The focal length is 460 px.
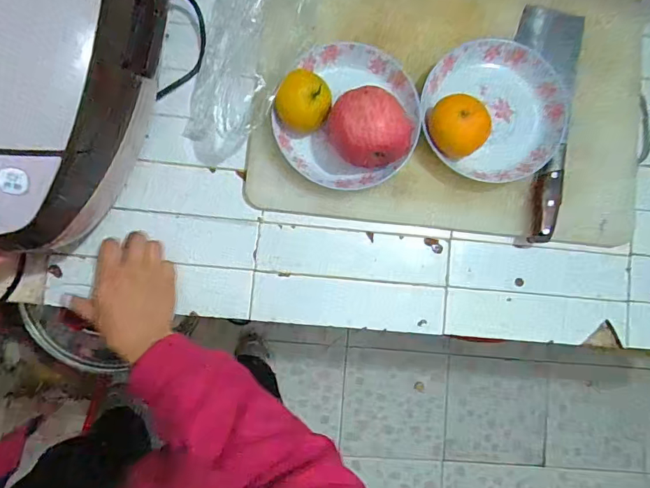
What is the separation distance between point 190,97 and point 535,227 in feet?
1.454

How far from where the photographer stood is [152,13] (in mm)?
427

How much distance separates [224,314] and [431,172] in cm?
29.9

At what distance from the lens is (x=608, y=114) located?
59.4 centimetres

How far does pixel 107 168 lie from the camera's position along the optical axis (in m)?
0.428

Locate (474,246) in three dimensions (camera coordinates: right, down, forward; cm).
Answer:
(18.5, 0.3, 57.3)

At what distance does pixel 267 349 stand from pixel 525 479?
30.75 inches

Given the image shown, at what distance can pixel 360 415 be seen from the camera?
1.216m

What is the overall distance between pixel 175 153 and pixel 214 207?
0.260 feet

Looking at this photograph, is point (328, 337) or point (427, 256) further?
point (328, 337)

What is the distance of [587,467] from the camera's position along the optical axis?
1.210 m

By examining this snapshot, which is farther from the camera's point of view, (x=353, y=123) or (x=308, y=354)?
(x=308, y=354)

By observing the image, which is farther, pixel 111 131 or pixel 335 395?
pixel 335 395

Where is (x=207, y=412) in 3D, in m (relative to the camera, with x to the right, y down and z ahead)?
(-0.103, 0.147, 0.403)

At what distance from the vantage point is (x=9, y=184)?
372 mm

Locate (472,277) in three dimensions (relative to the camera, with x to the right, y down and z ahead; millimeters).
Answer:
(184, 42, 575)

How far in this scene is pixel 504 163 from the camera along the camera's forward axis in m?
0.546

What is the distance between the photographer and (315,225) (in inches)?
22.32

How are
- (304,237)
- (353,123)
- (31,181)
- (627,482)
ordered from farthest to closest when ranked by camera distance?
(627,482)
(304,237)
(353,123)
(31,181)

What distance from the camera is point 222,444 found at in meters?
0.392

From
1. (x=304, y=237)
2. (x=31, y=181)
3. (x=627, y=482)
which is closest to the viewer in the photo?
(x=31, y=181)

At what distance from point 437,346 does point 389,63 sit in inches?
33.81

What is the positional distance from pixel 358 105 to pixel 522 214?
251 mm
